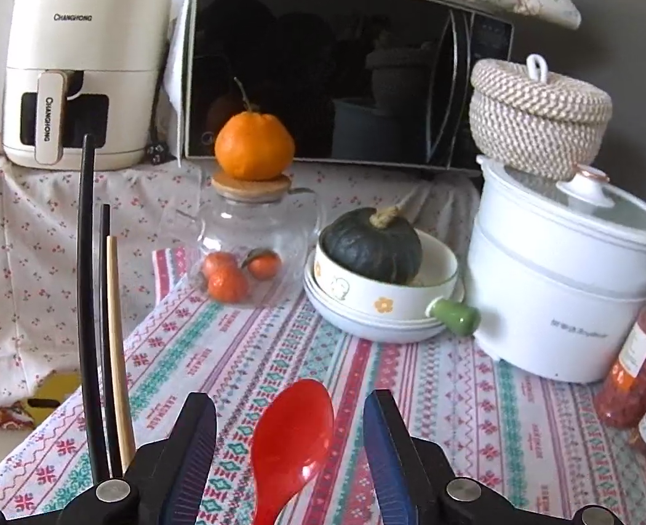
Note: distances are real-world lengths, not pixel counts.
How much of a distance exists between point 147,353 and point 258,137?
0.235 metres

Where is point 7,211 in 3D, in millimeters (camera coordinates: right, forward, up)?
(-441, 528, 77)

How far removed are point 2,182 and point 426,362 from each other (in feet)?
1.944

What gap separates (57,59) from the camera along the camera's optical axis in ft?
1.566

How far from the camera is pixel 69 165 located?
0.544m

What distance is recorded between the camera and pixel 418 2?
0.533 metres

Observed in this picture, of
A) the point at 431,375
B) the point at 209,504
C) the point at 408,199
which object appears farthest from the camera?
the point at 408,199

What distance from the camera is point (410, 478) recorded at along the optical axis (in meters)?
0.081

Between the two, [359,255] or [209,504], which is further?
[359,255]

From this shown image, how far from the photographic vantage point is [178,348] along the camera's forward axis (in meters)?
0.406

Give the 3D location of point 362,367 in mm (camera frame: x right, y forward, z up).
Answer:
(38, 422, -98)

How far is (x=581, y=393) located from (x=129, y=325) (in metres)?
0.631

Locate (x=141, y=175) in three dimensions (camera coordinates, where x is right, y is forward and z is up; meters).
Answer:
(-0.248, 0.583, 0.121)

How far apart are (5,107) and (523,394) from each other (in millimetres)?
750

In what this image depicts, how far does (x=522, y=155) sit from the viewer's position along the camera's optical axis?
0.451 meters

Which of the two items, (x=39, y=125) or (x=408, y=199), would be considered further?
(x=408, y=199)

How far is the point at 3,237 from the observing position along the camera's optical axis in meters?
0.537

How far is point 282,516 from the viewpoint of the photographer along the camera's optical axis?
268 mm

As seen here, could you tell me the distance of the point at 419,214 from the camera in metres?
0.726

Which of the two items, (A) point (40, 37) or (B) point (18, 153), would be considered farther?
(B) point (18, 153)

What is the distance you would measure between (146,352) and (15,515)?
19.8 cm

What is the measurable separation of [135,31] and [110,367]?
534 mm

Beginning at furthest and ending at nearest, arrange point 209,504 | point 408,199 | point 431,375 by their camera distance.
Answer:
point 408,199 → point 431,375 → point 209,504
